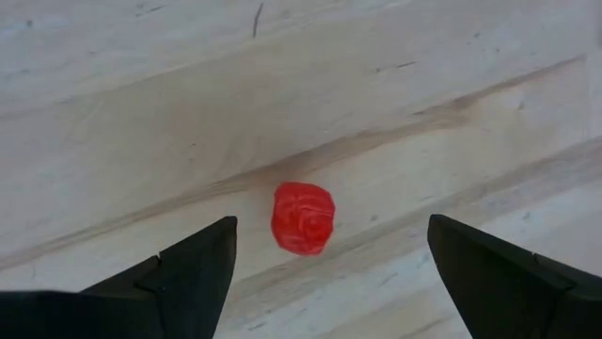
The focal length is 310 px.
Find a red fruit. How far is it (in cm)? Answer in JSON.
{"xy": [303, 218], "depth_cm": 11.4}
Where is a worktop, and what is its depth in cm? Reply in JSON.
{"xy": [141, 122], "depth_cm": 11.7}
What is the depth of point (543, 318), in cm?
6.1
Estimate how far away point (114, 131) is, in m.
0.12
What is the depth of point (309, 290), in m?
0.15
